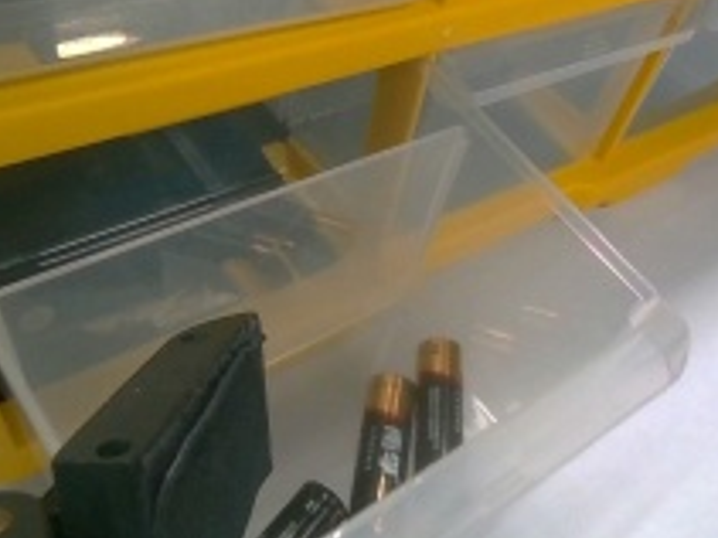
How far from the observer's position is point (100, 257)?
0.466ft

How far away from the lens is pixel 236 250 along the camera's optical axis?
6.61 inches

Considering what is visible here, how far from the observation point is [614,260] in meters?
0.160

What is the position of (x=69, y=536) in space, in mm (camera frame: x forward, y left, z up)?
(69, 26, -24)

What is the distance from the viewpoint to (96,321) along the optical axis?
156 millimetres

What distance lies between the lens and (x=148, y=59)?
0.491 ft

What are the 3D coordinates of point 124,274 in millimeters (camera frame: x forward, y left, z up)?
(150, 45, -1)

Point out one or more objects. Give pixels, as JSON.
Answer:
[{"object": "pulled-out drawer", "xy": [535, 352]}]

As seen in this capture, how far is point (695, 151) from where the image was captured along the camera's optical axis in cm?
34.5

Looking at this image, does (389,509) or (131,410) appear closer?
(131,410)

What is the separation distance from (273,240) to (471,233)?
56 mm

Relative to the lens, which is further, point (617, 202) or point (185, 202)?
point (617, 202)

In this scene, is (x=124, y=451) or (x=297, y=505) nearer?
(x=124, y=451)

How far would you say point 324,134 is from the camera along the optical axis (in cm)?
25.2

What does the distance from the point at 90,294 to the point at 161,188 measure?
11.9cm

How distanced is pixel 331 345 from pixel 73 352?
0.356ft

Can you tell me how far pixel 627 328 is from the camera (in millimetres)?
151
